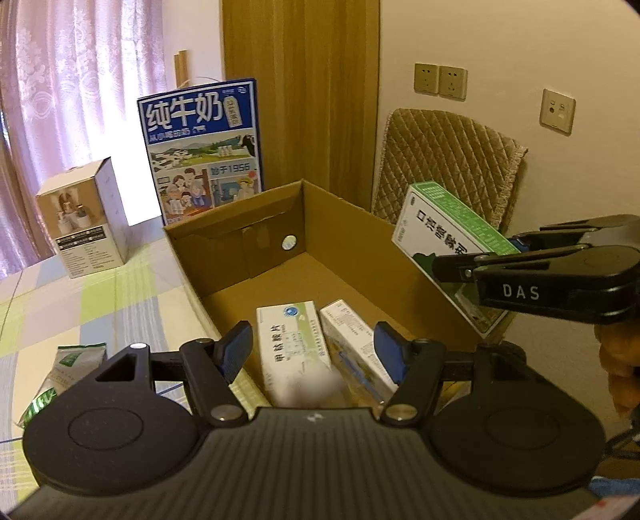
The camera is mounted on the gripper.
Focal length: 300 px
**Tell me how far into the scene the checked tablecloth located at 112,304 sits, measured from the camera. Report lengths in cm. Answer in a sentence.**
The distance between the lens and the checked tablecloth located at 112,304 is 39.6 cm.

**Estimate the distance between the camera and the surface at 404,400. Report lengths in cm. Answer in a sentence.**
Along the camera's viewing axis, the surface at 404,400 is 6.4 cm out.

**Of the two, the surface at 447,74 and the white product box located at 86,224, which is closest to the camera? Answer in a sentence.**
Checking the surface at 447,74 against the white product box located at 86,224, the one with less depth is the white product box located at 86,224.

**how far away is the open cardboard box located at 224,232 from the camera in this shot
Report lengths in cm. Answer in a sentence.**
The distance from the camera to the open cardboard box located at 224,232 is 38.6 cm.

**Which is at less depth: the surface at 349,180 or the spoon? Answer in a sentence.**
I can't tell, because I don't see any spoon.

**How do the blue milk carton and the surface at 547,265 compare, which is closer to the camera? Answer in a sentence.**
Comparing the blue milk carton and the surface at 547,265, the smaller distance from the camera belongs to the surface at 547,265.

